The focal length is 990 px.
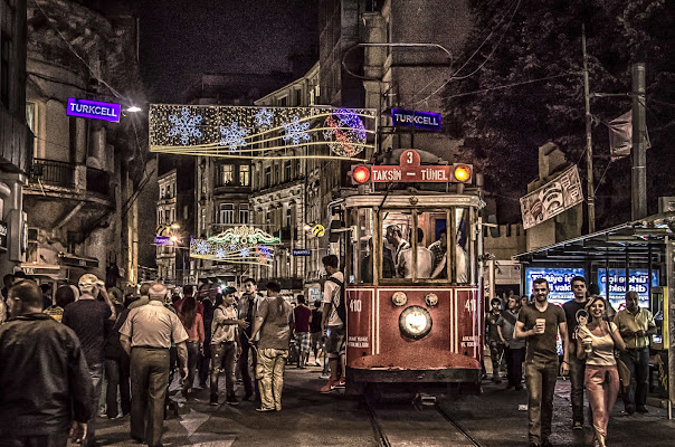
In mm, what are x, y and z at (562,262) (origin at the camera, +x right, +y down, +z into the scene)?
(5449, 933, 23969)

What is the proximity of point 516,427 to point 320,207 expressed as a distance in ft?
170

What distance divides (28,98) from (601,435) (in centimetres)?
2338

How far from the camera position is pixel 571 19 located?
98.6 ft

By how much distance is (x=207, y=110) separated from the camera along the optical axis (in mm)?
22672

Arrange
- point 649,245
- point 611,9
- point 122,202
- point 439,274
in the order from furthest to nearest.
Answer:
point 122,202
point 611,9
point 649,245
point 439,274

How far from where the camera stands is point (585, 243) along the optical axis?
718 inches

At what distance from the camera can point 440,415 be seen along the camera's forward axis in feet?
47.9

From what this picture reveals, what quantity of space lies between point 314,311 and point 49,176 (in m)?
9.58

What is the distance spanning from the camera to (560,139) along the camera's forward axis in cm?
3048

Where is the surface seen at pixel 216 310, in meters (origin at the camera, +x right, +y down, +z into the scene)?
(-2.01, 1.44, 16.45)

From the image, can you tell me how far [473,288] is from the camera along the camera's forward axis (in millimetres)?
14305

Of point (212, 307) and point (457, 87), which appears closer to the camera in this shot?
point (212, 307)

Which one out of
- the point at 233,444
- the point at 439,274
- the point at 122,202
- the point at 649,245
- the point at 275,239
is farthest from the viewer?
the point at 275,239

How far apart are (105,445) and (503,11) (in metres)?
24.9

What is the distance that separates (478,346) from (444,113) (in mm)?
31281

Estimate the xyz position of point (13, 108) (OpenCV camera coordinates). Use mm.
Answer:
(-7349, -2602, 22500)

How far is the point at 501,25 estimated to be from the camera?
33031 millimetres

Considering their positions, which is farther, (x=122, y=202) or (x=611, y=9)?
(x=122, y=202)

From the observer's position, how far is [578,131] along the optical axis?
99.3 feet

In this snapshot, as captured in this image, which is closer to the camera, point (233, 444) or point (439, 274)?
point (233, 444)

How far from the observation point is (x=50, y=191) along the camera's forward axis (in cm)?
3034

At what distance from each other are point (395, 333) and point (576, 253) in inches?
312
